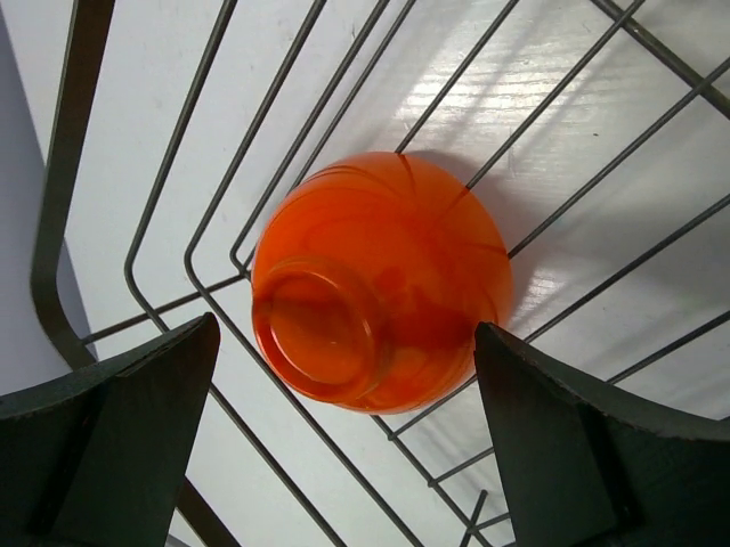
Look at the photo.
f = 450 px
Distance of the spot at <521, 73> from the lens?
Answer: around 16.8 centimetres
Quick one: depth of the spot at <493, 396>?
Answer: around 12.8 centimetres
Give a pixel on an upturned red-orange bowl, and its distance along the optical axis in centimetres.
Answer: <376, 284>, 13.6 centimetres
